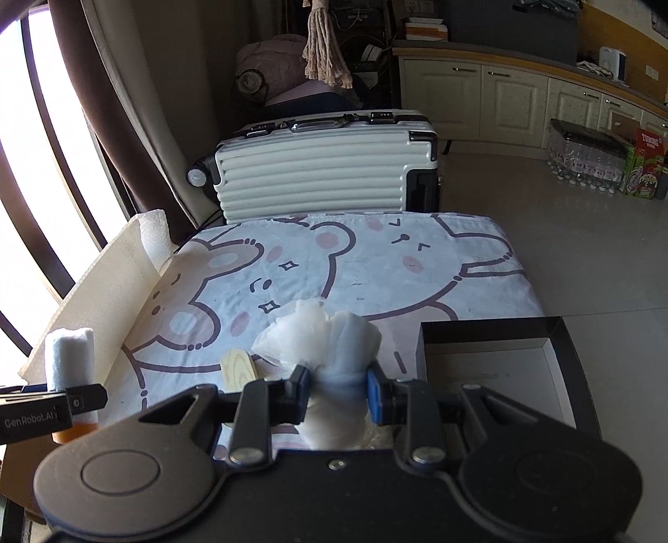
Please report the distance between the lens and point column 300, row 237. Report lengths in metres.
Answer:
0.618
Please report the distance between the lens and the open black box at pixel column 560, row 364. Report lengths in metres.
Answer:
0.323
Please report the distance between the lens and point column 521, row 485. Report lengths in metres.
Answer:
0.041
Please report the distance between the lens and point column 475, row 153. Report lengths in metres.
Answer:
1.304
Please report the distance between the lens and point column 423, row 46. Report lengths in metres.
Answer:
0.980
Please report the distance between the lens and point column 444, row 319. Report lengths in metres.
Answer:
0.436
